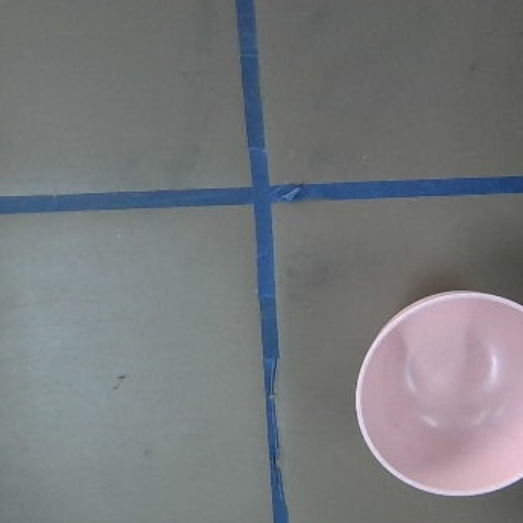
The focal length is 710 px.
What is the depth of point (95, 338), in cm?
42.7
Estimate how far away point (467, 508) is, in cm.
46.8
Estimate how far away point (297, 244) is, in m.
0.416
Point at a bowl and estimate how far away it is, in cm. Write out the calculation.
Position in the image: (465, 393)
Edge pixels: (417, 488), (511, 301)
Size in the image = sqrt((511 - 417)**2 + (488 - 301)**2) = 209 px
Physical size ~ 11.9 cm
Depth = focal length * physical size / size in the image = 710 * 11.9 / 209 = 40.4 cm
